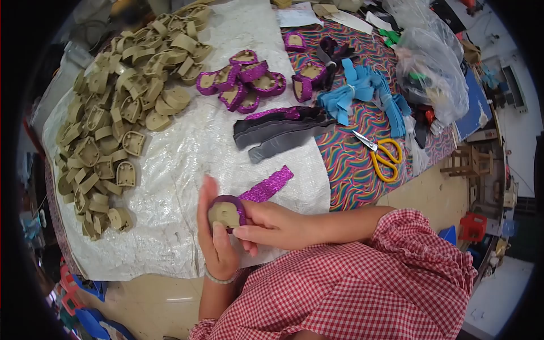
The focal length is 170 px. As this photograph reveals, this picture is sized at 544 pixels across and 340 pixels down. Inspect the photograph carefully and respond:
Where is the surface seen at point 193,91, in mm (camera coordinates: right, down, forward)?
(-200, -188, 319)

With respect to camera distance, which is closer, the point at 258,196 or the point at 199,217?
the point at 199,217

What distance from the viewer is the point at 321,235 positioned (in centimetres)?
24.3

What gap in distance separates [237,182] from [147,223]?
0.242 metres

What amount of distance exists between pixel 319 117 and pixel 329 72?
114 millimetres

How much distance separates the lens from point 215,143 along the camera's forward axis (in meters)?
0.324

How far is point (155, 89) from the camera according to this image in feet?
0.757

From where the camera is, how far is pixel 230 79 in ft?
0.882

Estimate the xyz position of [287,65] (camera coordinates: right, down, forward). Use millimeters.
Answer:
(10, -257, 346)

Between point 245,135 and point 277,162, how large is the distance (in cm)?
8.3

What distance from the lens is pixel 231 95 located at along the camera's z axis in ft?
0.984

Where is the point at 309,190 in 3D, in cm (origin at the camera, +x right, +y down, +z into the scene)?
(5.3, 3.0, 33.6)

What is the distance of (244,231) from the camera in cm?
21.4

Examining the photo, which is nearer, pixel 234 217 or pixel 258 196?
pixel 234 217

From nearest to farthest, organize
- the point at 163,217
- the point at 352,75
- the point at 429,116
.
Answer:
the point at 163,217 → the point at 352,75 → the point at 429,116

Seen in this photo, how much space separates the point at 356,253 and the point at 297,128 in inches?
9.50

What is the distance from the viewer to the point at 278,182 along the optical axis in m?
0.339

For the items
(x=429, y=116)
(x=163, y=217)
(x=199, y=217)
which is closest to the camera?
(x=199, y=217)

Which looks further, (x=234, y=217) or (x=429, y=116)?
(x=429, y=116)

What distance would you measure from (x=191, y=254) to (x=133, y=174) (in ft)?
0.716

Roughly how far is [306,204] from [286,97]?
229mm

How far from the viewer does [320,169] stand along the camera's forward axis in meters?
0.348

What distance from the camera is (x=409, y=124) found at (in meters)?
0.392
